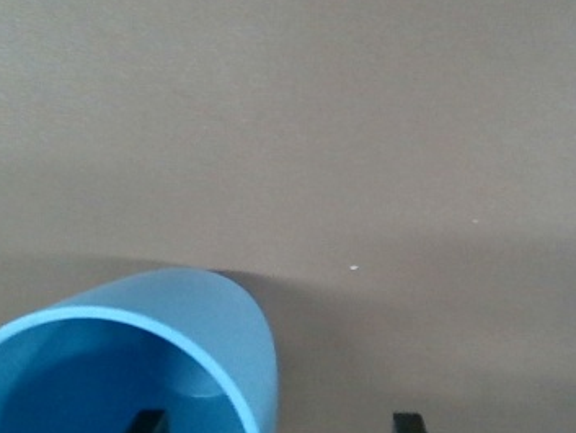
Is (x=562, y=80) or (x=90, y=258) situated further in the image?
(x=90, y=258)

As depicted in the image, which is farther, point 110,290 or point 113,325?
point 113,325

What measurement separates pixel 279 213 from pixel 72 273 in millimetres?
85

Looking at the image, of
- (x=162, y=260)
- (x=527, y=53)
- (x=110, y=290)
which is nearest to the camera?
(x=110, y=290)

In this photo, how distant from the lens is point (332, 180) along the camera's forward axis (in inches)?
9.36

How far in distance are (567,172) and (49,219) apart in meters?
0.198

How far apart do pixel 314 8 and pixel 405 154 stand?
6.3 centimetres

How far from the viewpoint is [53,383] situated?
0.198m

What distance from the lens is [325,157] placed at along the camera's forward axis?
23.7cm

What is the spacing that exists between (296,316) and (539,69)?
0.426 ft

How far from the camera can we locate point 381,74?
23.2 cm

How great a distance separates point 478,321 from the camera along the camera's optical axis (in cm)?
23.9

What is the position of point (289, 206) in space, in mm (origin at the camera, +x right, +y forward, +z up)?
(1, 240, 4)

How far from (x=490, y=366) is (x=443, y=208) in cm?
6.5

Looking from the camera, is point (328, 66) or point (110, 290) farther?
point (328, 66)

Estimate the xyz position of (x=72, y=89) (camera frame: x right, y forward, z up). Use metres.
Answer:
(-0.081, 0.243, 0.048)

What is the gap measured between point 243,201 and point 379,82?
0.222 ft

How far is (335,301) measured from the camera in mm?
243

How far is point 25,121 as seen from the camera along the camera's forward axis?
9.67 inches

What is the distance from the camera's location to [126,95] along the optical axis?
241 mm

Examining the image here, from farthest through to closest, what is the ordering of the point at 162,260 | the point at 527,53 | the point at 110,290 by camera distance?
the point at 162,260
the point at 527,53
the point at 110,290

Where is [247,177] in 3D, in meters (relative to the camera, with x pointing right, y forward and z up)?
(-0.015, 0.241, 0.015)

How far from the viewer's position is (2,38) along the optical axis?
9.56 inches
